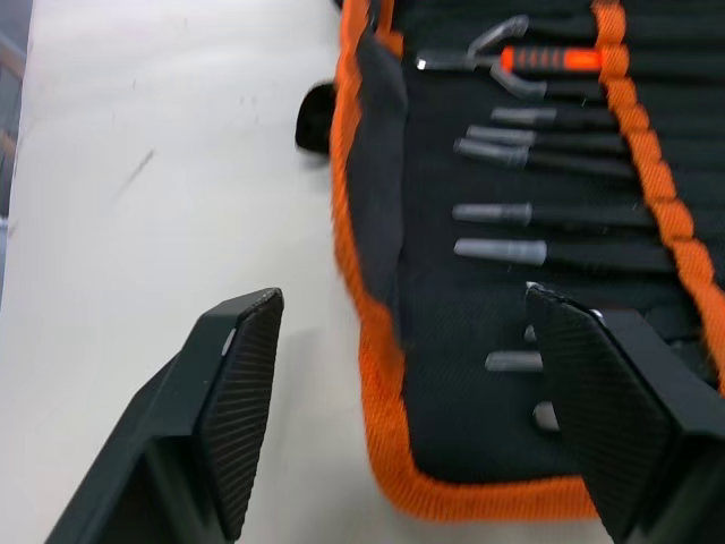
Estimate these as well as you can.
Compared with point <354, 70>, point <687, 65> is farther from the lens by 2.4 cm.
The distance between the lens and point <355, 452> is 11.4 cm.
In camera coordinates, point <51, 77> has a depth of 18.8 cm.
The photo places point <642, 188> at a depth of 14.4 cm.
The actual distance between point <304, 476> and point <687, 65> is close to 19.6 cm.
